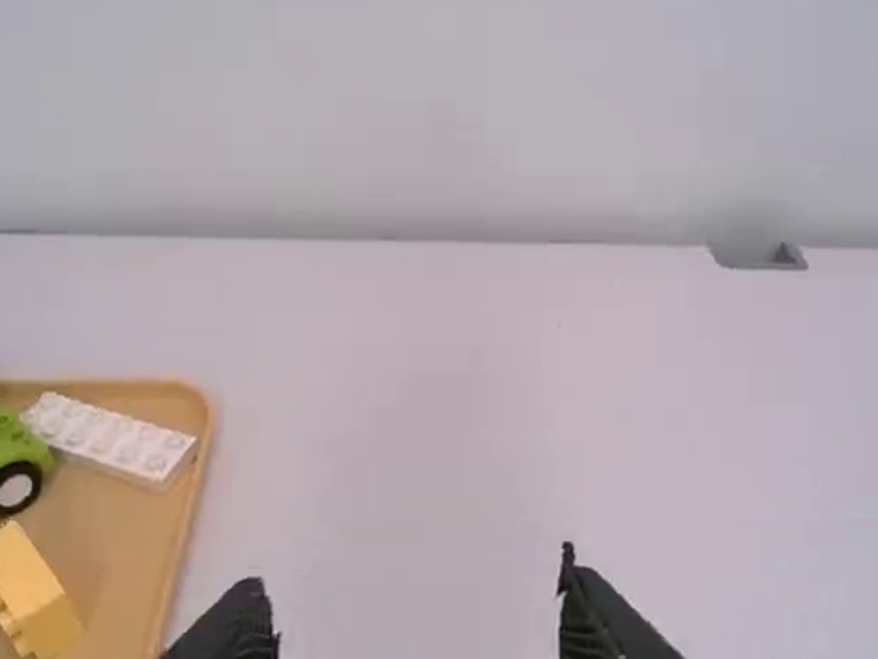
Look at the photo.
nearer to end effector the yellow block @ 32,594 vs the white plate @ 113,437 - The yellow block.
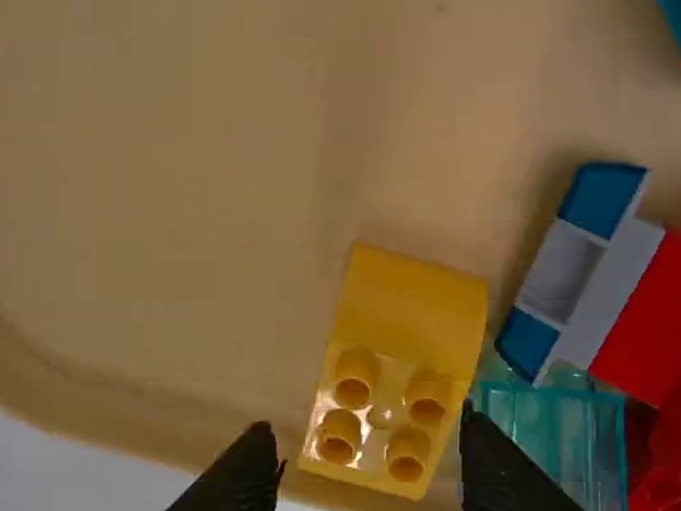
nearer to end effector the yellow block @ 397,369 vs the teal block @ 558,443 - The yellow block.
